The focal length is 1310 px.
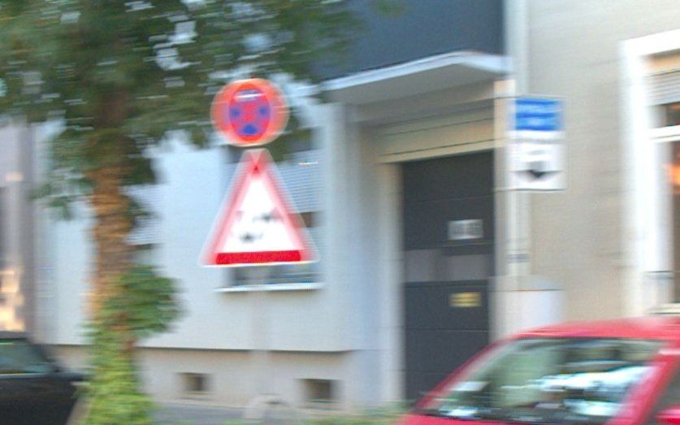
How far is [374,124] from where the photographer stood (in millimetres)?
16567

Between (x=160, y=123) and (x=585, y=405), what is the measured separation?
3.47 m

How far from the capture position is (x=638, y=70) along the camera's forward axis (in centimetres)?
1327

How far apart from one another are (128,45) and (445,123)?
6.41 meters

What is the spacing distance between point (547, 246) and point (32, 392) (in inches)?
223

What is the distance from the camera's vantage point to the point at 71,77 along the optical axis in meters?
9.41

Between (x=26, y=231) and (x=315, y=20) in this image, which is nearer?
(x=315, y=20)

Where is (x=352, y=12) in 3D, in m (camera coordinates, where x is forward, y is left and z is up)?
(15.40, -0.13, 2.19)

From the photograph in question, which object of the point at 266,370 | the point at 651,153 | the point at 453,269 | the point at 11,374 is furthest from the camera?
the point at 266,370

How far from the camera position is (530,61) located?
1429cm

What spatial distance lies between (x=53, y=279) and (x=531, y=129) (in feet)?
42.3

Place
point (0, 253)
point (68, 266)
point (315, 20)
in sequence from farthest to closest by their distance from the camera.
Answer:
1. point (0, 253)
2. point (68, 266)
3. point (315, 20)

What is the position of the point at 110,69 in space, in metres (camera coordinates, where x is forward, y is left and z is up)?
(8.67, 1.52, 0.90)

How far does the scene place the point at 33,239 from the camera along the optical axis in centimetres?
2244

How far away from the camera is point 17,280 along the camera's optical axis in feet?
75.6

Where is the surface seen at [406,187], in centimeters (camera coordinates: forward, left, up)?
(1659, -83, 30)

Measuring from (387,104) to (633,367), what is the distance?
26.3 feet

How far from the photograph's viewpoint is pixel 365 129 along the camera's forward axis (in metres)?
16.5

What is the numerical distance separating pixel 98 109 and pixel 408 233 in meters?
7.98

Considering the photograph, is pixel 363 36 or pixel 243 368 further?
pixel 243 368

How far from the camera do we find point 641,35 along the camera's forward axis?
1322cm

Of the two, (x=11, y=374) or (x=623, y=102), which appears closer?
(x=623, y=102)

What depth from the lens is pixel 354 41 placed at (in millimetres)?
12979
